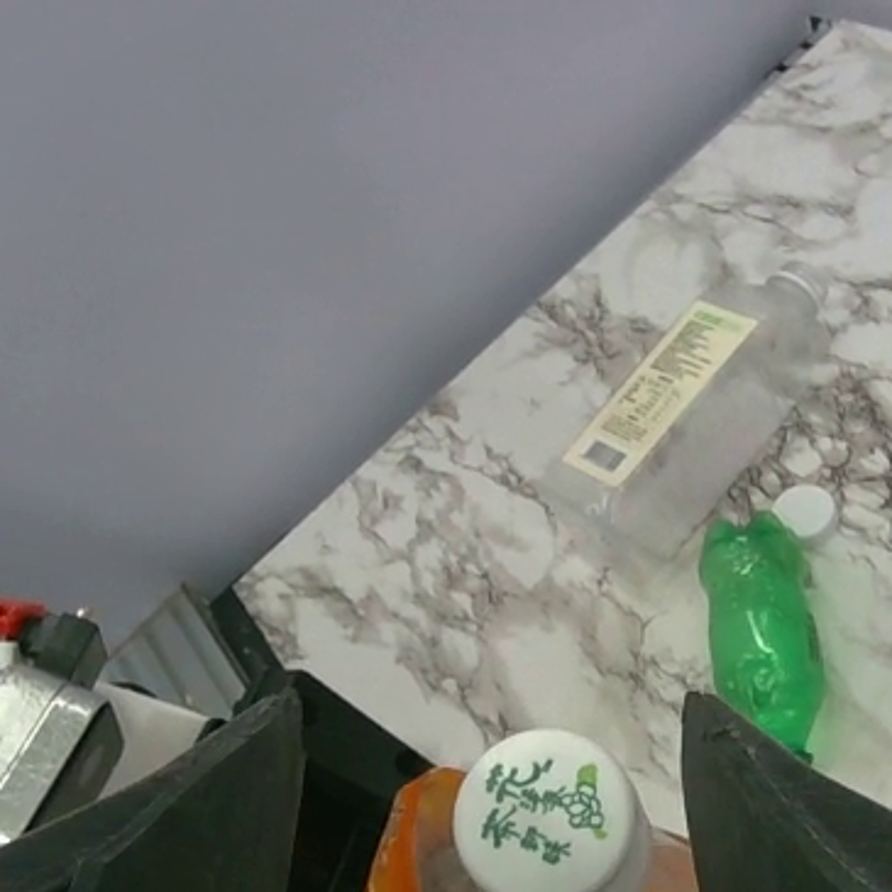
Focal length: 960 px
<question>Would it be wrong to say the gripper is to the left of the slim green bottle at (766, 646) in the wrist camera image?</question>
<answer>No</answer>
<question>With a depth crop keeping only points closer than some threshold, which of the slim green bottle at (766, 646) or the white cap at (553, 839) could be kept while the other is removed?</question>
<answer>The white cap</answer>
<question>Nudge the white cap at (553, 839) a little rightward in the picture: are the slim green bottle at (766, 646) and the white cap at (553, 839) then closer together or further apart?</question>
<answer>Closer together</answer>
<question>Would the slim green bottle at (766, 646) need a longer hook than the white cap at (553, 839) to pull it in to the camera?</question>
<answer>Yes</answer>
